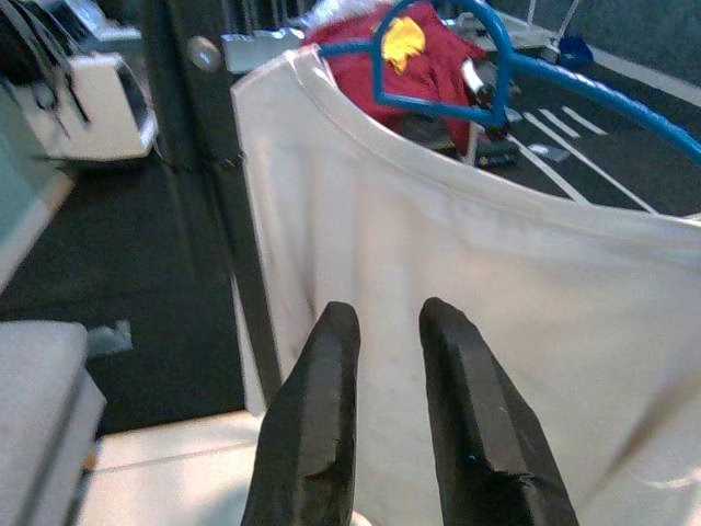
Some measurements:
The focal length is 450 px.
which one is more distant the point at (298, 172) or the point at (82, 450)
The point at (82, 450)
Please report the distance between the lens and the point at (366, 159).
263mm
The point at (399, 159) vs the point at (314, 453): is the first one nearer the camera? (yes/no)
No
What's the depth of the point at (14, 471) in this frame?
584mm
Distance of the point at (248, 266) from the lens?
250mm
